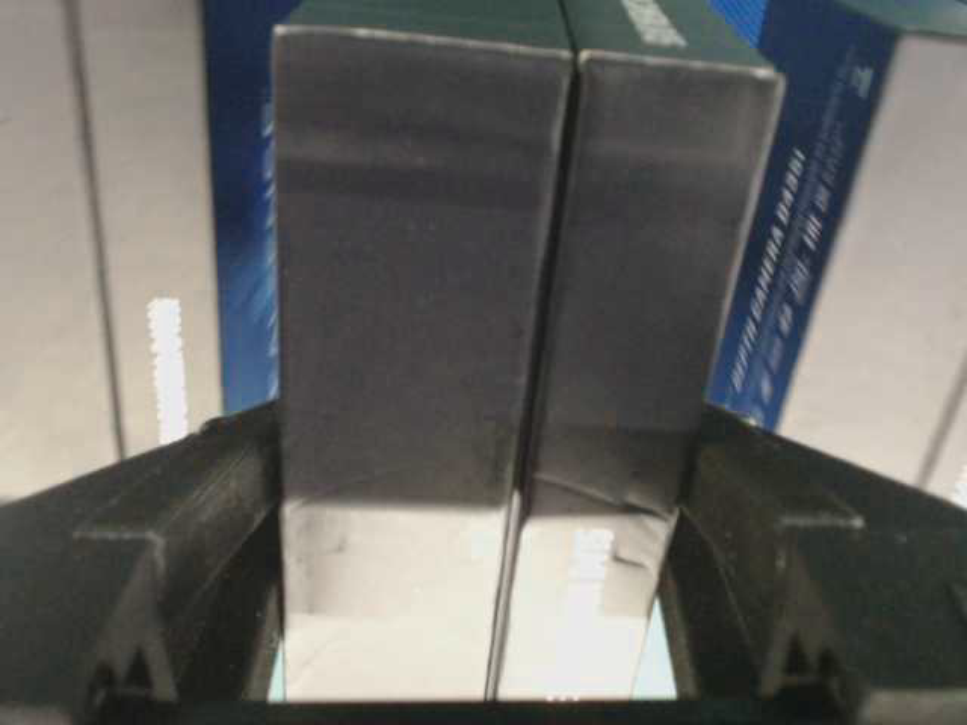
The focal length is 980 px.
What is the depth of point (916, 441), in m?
0.19
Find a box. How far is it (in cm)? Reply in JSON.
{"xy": [420, 106], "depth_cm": 9.7}
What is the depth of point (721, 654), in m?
0.12
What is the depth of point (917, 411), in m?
0.19
